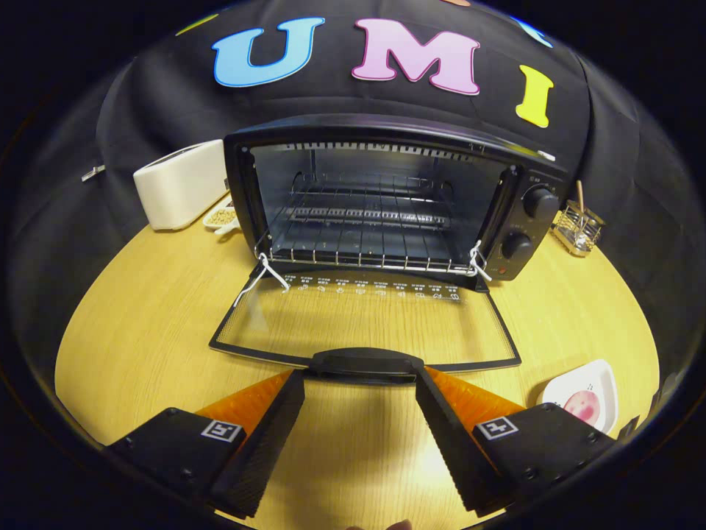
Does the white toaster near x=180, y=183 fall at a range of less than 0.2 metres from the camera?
No
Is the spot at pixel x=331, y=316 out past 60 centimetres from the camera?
No
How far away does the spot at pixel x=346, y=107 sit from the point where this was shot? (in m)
Around 0.512 metres
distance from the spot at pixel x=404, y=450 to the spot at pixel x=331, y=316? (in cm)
Around 17.8 centimetres
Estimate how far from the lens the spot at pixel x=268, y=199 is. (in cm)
Around 24.7 centimetres
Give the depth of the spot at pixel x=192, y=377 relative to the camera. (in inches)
Around 7.5 inches
